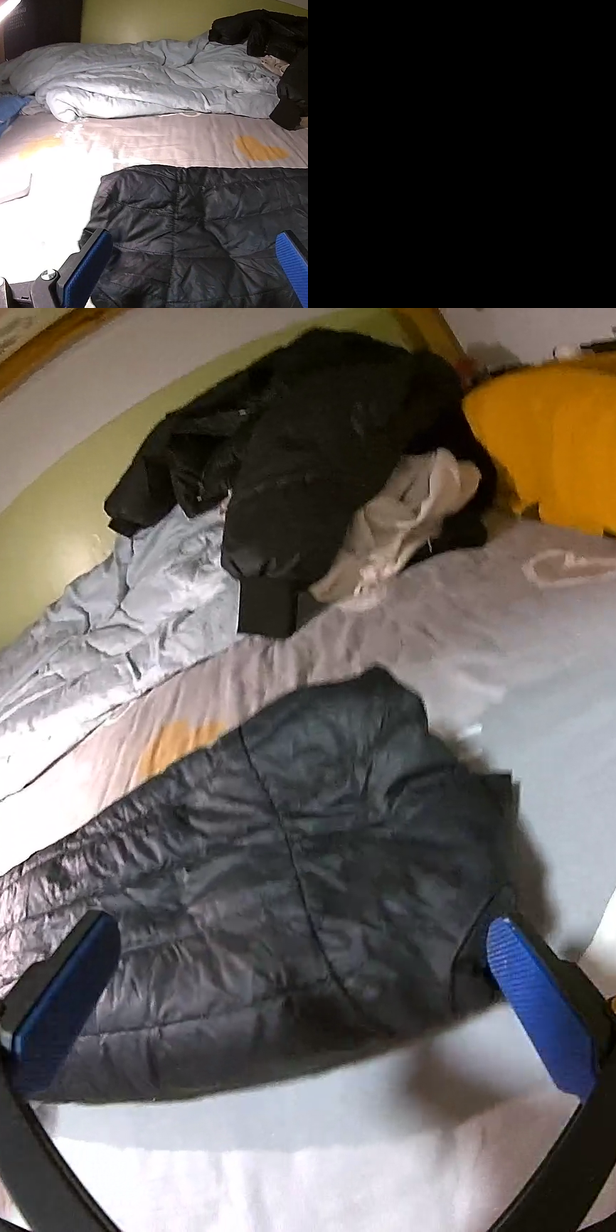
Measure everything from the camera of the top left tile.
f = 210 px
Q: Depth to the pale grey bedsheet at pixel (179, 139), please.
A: approximately 53.4 cm
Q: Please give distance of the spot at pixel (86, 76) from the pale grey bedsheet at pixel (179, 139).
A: approximately 45.2 cm
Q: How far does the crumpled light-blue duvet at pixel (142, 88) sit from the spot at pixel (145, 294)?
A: approximately 66.0 cm
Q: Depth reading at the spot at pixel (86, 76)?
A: approximately 72.1 cm
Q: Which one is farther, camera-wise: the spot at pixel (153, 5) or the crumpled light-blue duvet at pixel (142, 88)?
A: the spot at pixel (153, 5)
